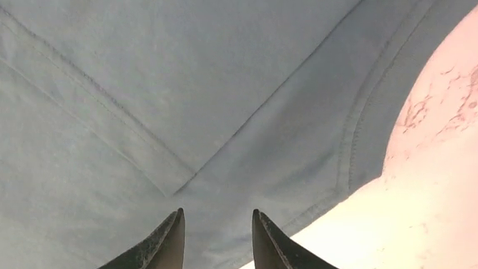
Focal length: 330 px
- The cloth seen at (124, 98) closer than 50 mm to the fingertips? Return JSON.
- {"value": false}
